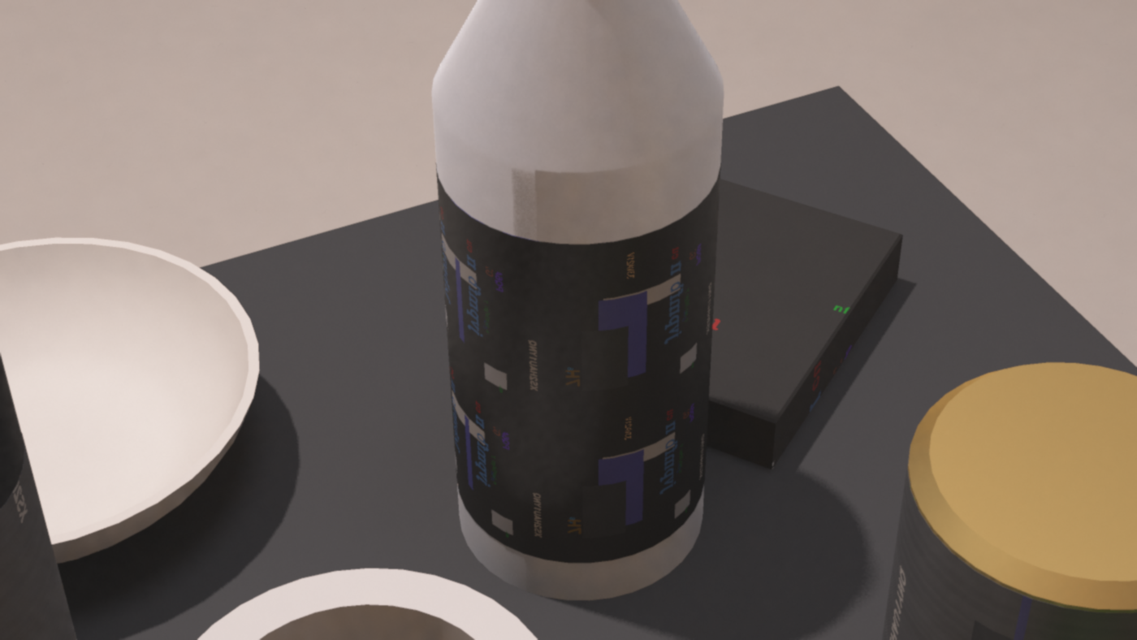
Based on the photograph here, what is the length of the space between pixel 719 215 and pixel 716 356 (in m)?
0.070

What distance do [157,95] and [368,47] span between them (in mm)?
220

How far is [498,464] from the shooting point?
0.505 metres

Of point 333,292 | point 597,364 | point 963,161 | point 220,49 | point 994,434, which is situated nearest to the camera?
point 994,434

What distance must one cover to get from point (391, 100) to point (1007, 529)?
1.555 meters

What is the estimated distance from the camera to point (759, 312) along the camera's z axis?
590 mm

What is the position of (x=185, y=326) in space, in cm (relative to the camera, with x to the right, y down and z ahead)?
(-11.7, 0.2, 58.8)

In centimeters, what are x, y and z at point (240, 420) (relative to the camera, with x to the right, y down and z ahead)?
(-9.1, 2.8, 53.4)

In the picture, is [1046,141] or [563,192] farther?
[1046,141]

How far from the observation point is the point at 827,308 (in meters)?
0.591

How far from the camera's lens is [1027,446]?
1.362 ft

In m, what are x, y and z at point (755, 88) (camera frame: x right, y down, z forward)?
(0.186, -0.229, 1.916)

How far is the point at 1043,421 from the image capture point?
42.1cm

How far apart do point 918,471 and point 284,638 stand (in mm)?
176

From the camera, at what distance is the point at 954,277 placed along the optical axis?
2.079 feet

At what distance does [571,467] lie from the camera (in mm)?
495

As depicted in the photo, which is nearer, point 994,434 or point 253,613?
point 994,434

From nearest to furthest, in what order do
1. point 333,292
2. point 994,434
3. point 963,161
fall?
point 994,434 < point 333,292 < point 963,161

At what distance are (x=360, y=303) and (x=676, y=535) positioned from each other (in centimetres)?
15.2

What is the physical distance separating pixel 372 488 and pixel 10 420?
17.7 cm

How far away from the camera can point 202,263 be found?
1712 millimetres

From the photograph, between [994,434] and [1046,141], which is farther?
[1046,141]

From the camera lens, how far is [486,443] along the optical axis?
1.653ft
